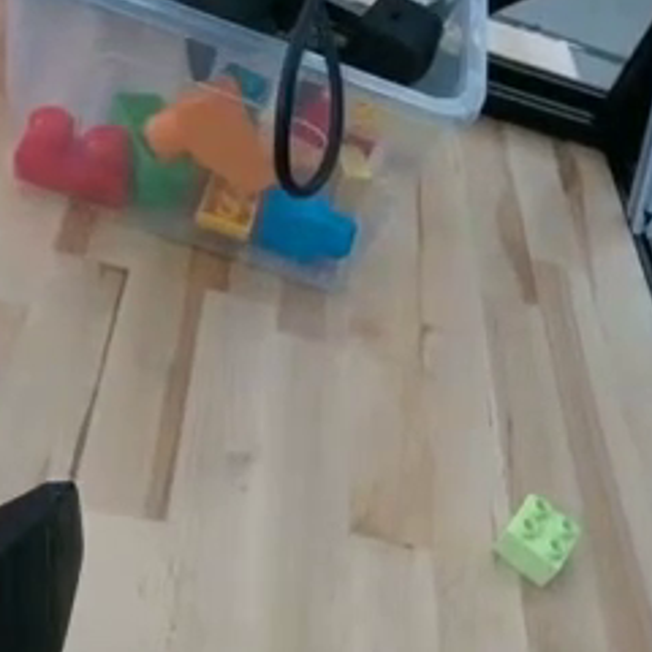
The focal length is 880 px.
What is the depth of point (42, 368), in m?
0.43
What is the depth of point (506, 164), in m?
0.69
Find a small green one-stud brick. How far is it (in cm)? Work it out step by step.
Pixel: (539, 539)
Endpoints: (519, 569), (558, 511)
Span in the image = sqrt((558 - 519)^2 + (569 - 511)^2) = 70 px
Real span ≈ 3.6 cm
Distance = focal length * real span / span in the image = 880 * 3.6 / 70 = 45.3 cm
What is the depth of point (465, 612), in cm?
41.8
